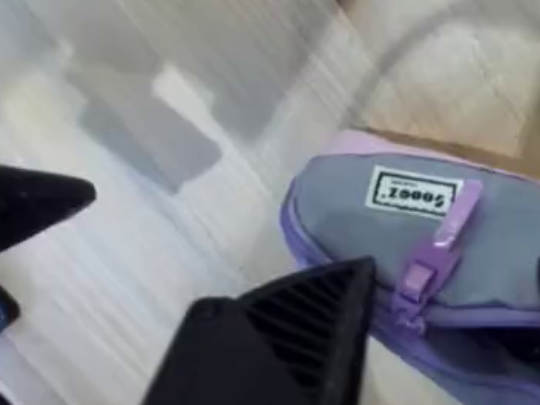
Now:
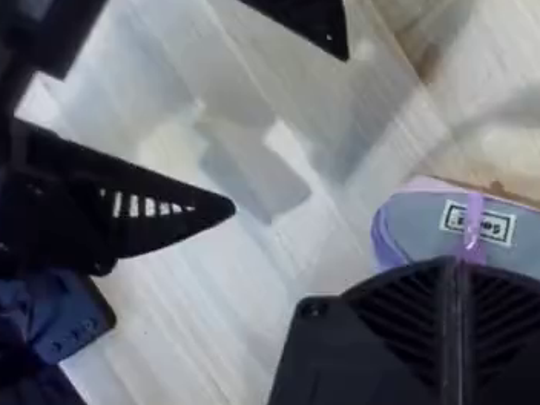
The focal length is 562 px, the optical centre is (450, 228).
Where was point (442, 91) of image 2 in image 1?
[366, 15]
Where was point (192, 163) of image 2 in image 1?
[72, 123]
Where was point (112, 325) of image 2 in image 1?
[15, 316]
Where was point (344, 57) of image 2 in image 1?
out of view
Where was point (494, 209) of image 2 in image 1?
[437, 173]
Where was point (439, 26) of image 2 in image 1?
out of view
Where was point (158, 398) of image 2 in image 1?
[84, 391]
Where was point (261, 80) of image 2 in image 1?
[137, 13]
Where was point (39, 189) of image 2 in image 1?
out of view
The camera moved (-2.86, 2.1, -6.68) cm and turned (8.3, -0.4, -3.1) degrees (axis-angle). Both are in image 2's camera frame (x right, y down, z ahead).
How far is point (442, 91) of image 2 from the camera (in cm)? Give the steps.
Match in image 1: (366, 15)
Lens distortion: small
With the camera's turn undone = (366, 15) rotated by (-8.3, 0.4, 3.1) degrees = (383, 100)
Shift in x = 383 - 442 = -59 px
Pixels from centre = 383 - 450 = -67 px
Depth = (focal length × move right - pixels from centre × move ahead) / shift = (562 × (-2.86) - (-67) × (-6.68)) / (-59) = (-1607.32 - 447.56) / (-59) = -2054.88 / (-59) = 34.8 cm
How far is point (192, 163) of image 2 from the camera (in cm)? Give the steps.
Match in image 1: (72, 123)
Lens distortion: small
With the camera's turn undone = (72, 123) rotated by (-8.3, 0.4, 3.1) degrees = (89, 186)
Shift in x = 89 - 192 = -103 px
Pixels from centre = 89 - 450 = -361 px
Depth = (focal length × move right - pixels from centre × move ahead) / shift = (562 × (-2.86) - (-361) × (-6.68)) / (-103) = (-1607.32 - 2411.48) / (-103) = -4018.8 / (-103) = 39.0 cm
